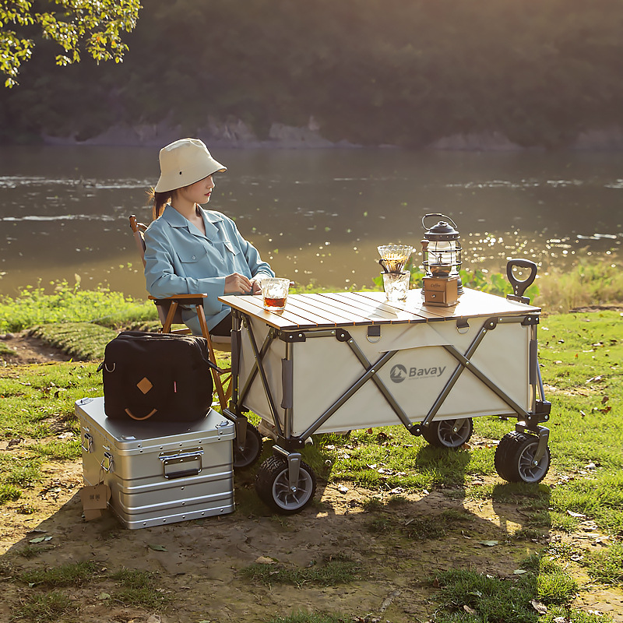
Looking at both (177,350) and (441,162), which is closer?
(177,350)

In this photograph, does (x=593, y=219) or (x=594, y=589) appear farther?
(x=593, y=219)

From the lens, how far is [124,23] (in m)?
7.64

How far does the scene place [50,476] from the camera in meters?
3.34

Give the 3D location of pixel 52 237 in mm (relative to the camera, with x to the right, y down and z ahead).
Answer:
(-6327, -1817, 19031)

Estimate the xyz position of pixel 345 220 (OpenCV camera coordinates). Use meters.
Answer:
(0.96, -2.56, 21.98)

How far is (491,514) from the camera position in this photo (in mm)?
3053

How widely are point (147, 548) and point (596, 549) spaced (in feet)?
5.17

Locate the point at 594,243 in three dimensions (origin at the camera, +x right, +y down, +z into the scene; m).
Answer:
(6.34, -1.53, 17.45)

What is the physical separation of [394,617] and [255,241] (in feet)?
51.5

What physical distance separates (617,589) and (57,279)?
1180 cm

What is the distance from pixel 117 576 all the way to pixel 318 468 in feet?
4.10

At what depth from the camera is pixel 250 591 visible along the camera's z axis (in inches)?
94.9

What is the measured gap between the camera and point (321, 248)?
1642cm

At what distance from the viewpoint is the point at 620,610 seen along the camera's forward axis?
2354 mm

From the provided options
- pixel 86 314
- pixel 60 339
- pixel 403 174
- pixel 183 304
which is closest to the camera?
pixel 183 304

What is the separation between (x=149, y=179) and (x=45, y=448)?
3086cm

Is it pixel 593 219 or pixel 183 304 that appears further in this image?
pixel 593 219

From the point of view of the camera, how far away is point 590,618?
2285 mm

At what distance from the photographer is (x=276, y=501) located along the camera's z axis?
2930 mm

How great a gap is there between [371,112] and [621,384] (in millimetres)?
55882

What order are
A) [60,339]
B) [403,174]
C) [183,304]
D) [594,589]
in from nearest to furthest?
[594,589], [183,304], [60,339], [403,174]

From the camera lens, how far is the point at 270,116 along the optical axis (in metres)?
55.7
